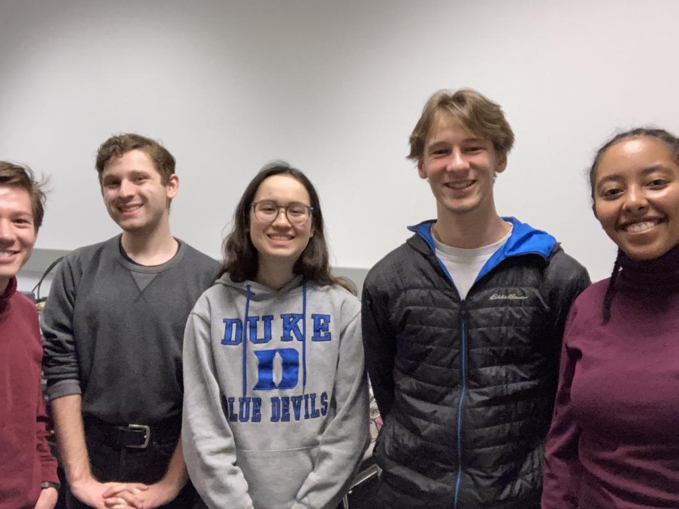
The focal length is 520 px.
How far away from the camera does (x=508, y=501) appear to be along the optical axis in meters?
1.16

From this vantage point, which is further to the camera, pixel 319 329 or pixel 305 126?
pixel 305 126

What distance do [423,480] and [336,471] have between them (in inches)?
8.7

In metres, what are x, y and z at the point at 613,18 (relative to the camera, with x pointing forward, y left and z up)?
(1.95, -1.01, 0.87)

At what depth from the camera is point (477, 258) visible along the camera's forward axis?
126 centimetres

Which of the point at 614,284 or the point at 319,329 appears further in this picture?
the point at 319,329

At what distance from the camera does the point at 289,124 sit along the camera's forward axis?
8.37ft

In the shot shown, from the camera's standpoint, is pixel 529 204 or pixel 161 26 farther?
pixel 161 26

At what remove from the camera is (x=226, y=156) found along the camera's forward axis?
2.70m

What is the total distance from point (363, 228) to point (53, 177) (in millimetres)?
2020

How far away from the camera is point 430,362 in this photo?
3.99 ft

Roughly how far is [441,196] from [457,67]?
1178 mm

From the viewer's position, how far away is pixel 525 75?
6.84ft

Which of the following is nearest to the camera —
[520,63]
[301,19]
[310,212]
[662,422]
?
[662,422]

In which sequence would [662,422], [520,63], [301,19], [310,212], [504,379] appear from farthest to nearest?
[301,19], [520,63], [310,212], [504,379], [662,422]

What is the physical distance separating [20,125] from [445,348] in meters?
3.18

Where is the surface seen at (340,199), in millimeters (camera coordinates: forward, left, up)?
(2480, -2, 262)

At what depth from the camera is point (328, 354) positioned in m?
1.37

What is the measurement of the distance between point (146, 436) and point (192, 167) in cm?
167

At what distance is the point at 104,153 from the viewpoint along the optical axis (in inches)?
61.7

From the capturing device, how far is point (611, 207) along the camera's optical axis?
1036mm

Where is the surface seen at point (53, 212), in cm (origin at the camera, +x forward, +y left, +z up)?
(316, 176, 26)

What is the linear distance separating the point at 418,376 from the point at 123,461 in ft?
2.87
